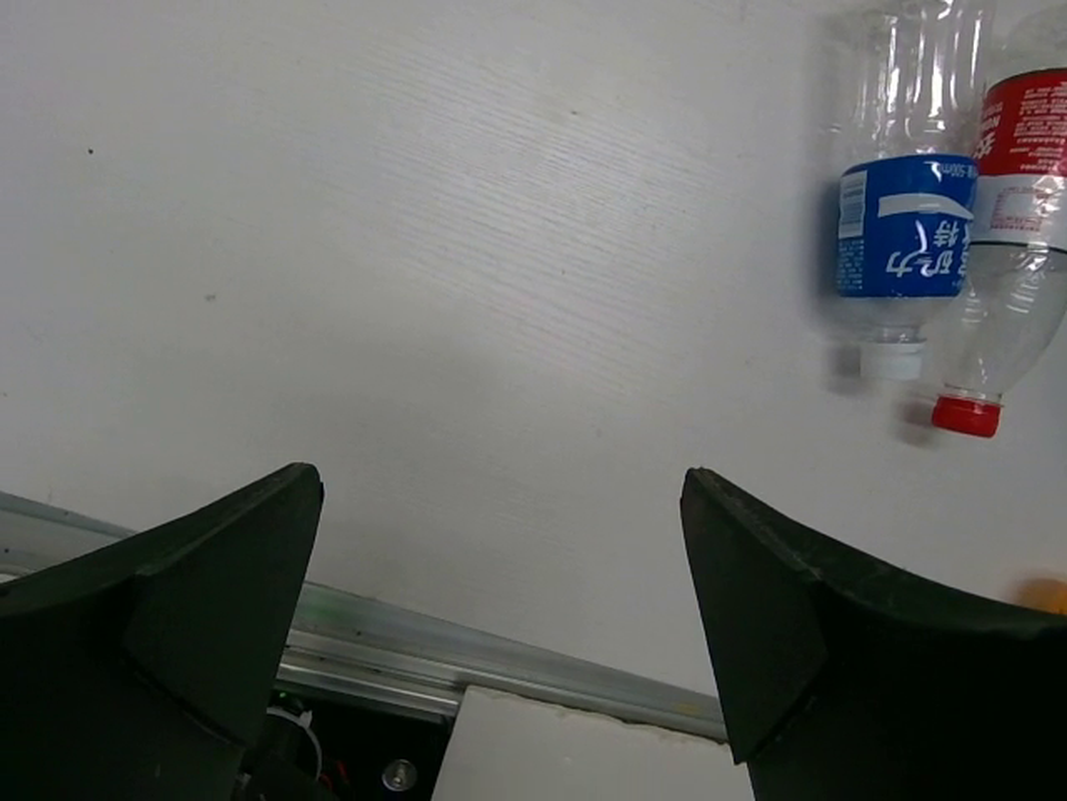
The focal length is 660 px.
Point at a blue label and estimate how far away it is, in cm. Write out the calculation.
Position in the image: (906, 207)
Opposite edges: (907, 157), (907, 296)
Apparent size = 296 - 157 = 139 px
Real size ≈ 6.7 cm
Distance from the camera = focal length * real size / apparent size = 660 * 6.7 / 139 = 31.8 cm
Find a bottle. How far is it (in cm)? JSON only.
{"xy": [917, 50], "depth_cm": 36.9}
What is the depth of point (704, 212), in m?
0.366
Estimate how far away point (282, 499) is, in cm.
12.9
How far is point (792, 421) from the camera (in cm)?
38.8
